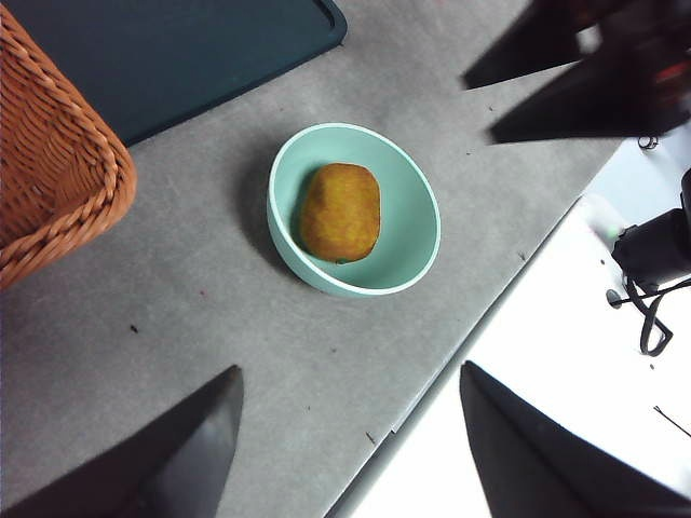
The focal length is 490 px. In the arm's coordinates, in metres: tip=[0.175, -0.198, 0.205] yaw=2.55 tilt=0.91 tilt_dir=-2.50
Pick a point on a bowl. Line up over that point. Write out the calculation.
Bowl: at (409, 216)
Spot straight below the gripper: (229, 456)
Error right in the image ≈ 0.107 m
Error up in the image ≈ 0.165 m
Image right, in the arm's axes = (cos(yaw), sin(yaw)) = (cos(2.55), sin(2.55)) = (-0.830, 0.558)
Image up, in the arm's axes = (-sin(yaw), cos(yaw)) = (-0.558, -0.830)
Move = error right × image right + error up × image up = 0.107 × (-0.830, 0.558) + 0.165 × (-0.558, -0.830) = (-0.181, -0.077) m
New position = tip + move = (0.175, -0.198) + (-0.181, -0.077) = (-0.006, -0.275) m
Distance to move = √((-0.181)² + (-0.077)²) = 0.197 m
Lined up before moving (within 0.02 m)? 0.197 ≥ 0.02, so no
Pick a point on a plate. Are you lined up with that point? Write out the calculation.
Plate: at (185, 55)
Spot straight below the gripper: (229, 456)
Error right in the image ≈ -0.065 m
Error up in the image ≈ 0.265 m
Image right, in the arm's axes = (cos(yaw), sin(yaw)) = (cos(2.55), sin(2.55)) = (-0.830, 0.558)
Image up, in the arm's axes = (-sin(yaw), cos(yaw)) = (-0.558, -0.830)
Move = error right × image right + error up × image up = -0.065 × (-0.830, 0.558) + 0.265 × (-0.558, -0.830) = (-0.094, -0.256) m
New position = tip + move = (0.175, -0.198) + (-0.094, -0.256) = (0.081, -0.454) m
Distance to move = √((-0.094)² + (-0.256)²) = 0.273 m
Lined up (within 0.02 m)? 0.273 ≥ 0.02, so no
